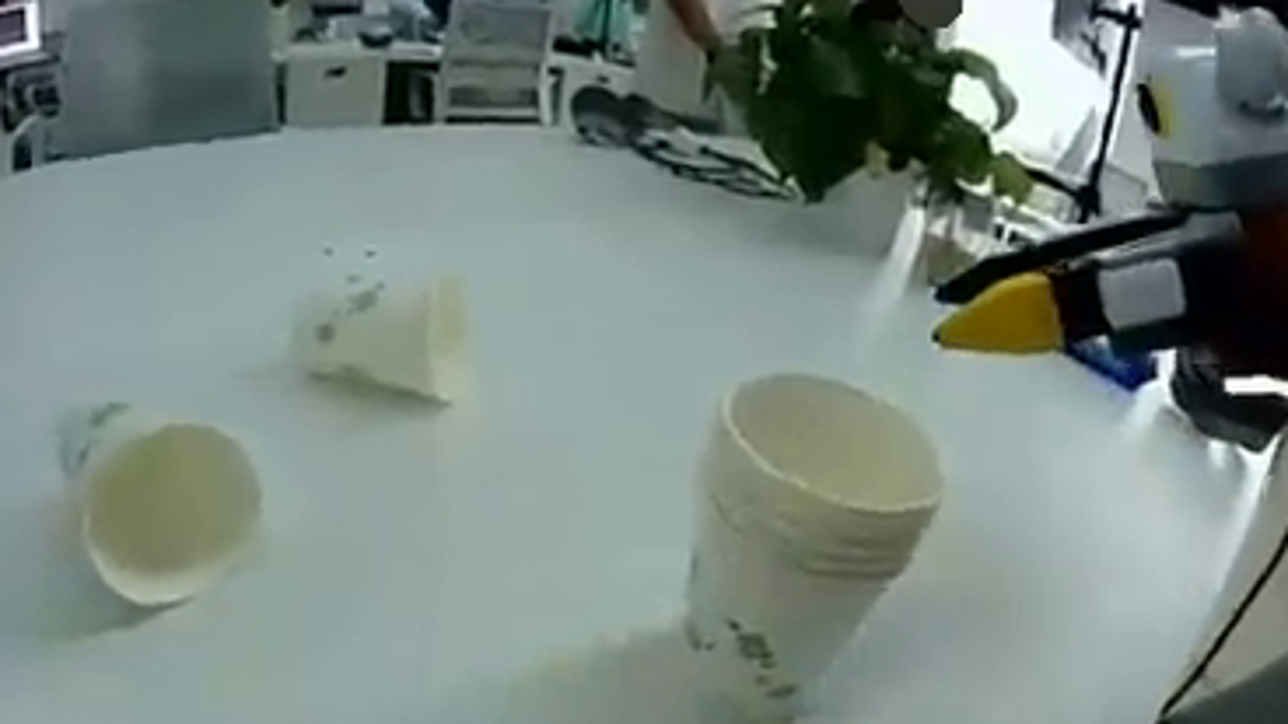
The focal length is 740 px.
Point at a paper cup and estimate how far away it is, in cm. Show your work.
Location: (376, 334)
Edge pixels: (380, 384), (389, 280)
Size in the image = sqrt((389 - 380)^2 + (384 - 280)^2) = 104 px
True size: about 5.6 cm
Distance = focal length * true size / size in the image = 740 * 5.6 / 104 = 39.8 cm
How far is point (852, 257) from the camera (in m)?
0.76
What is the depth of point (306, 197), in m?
0.69
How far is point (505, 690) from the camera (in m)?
0.25
